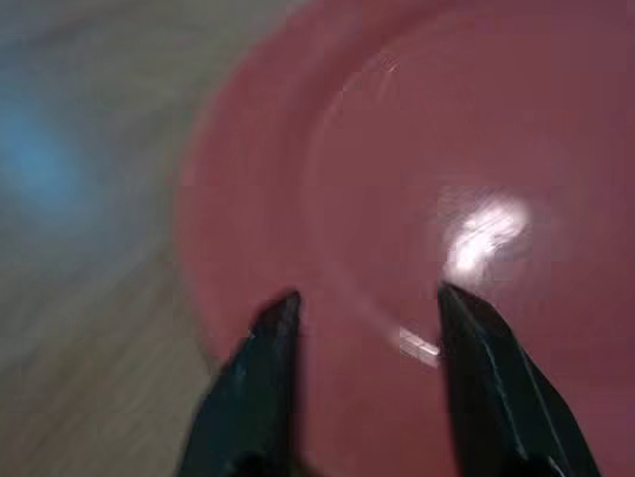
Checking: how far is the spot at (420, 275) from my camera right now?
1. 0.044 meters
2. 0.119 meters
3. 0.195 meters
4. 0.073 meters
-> 2. 0.119 meters
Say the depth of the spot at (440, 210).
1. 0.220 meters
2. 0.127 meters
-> 2. 0.127 meters
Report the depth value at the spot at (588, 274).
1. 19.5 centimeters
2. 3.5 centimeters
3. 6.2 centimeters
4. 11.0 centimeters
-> 4. 11.0 centimeters
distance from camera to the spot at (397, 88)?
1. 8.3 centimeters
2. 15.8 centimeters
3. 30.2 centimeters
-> 2. 15.8 centimeters
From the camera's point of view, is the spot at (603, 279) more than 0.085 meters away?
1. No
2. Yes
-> 2. Yes
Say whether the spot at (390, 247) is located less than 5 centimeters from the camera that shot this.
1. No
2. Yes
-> 1. No
